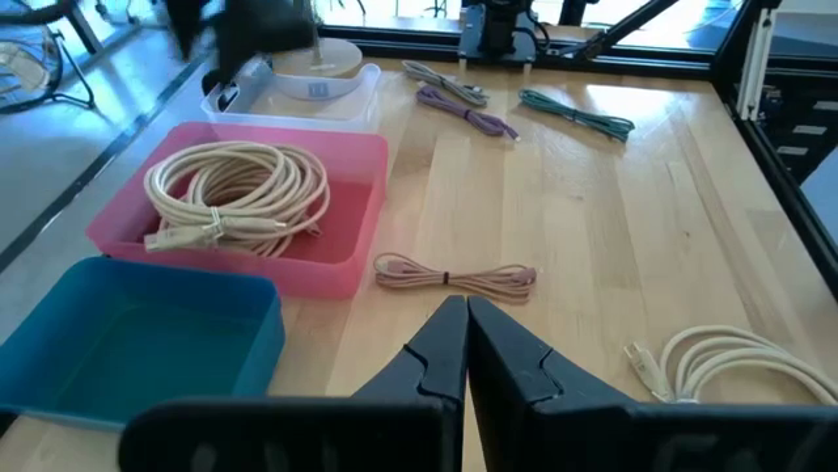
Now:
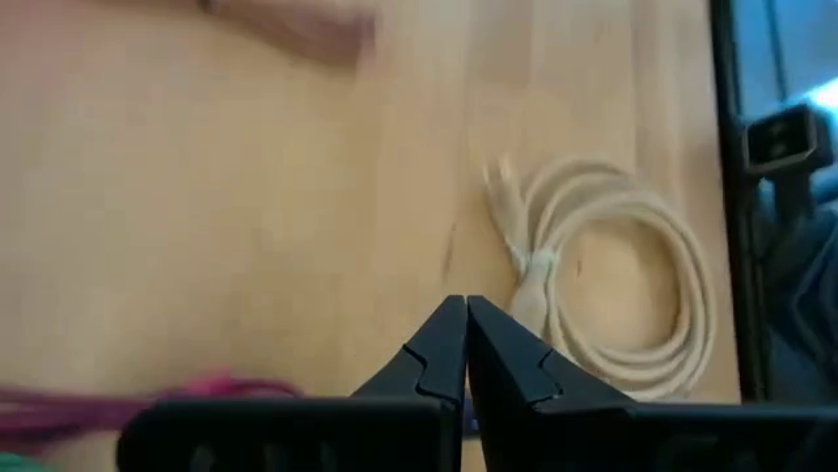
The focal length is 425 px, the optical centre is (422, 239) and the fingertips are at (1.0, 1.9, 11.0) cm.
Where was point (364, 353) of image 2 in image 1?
out of view
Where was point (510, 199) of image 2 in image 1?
[647, 363]
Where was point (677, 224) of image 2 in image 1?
[810, 372]
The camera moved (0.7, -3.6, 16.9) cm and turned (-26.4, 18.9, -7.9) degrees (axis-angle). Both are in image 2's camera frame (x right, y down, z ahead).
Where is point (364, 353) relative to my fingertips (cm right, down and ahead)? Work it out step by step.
Match in image 1: out of view, so can't triangulate
Depth ≈ 20.9 cm
Right of the camera = (x - centre x) * depth / focal length = (364 - 422) * 20.9 / 425 = -2.9 cm
Down from the camera = (y - centre y) * depth / focal length = (353 - 239) * 20.9 / 425 = 5.6 cm
From the fingertips = (right, down, depth) - fingertips = (-2.9, 5.6, 20.9) - (1.0, 1.9, 11.0) = (-3.9, 3.7, 9.9) cm
Between the fingers? no
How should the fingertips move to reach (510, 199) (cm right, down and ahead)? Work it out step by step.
Match in image 1: (647, 363)
Lens distortion: small, but the point shifts too little to triangulate reliably
Depth ≈ 26.3 cm
Right of the camera = (x - centre x) * depth / focal length = (510 - 422) * 26.3 / 425 = 5.4 cm
Down from the camera = (y - centre y) * depth / focal length = (199 - 239) * 26.3 / 425 = -2.5 cm
From the fingertips = (right, down, depth) - fingertips = (5.4, -2.5, 26.3) - (1.0, 1.9, 11.0) = (4.4, -4.4, 15.3) cm
Between the fingers? no
